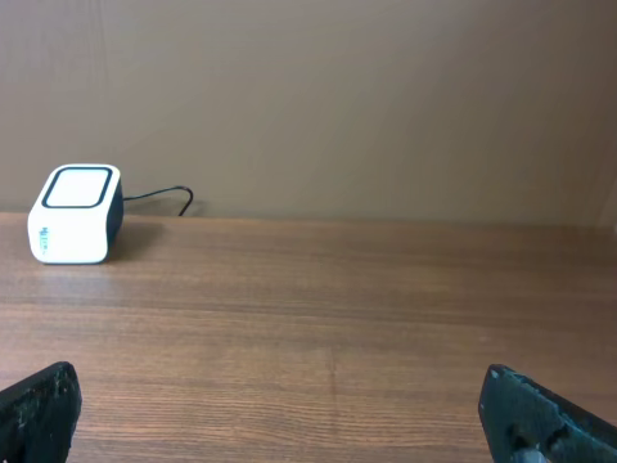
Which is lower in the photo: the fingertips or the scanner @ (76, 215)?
the fingertips
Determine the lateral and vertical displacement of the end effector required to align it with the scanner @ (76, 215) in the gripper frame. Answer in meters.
left: 0.235, down: 0.111
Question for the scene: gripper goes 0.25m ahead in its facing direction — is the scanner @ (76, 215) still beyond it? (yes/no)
yes
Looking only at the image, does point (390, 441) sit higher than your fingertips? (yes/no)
no
